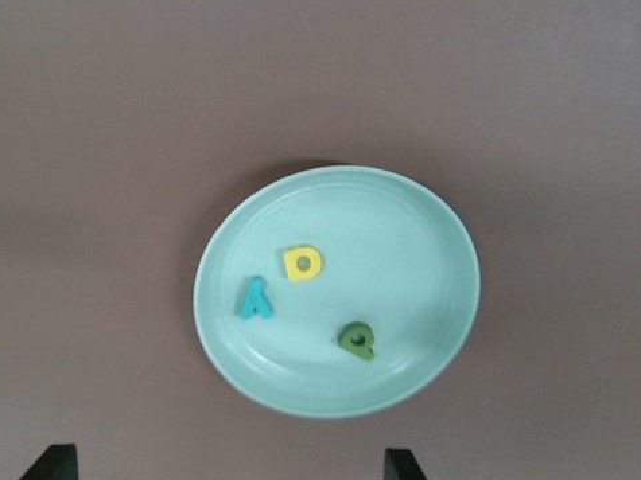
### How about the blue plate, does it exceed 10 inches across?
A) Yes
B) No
B)

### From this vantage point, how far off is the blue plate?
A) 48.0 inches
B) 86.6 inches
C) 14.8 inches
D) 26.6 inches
C)

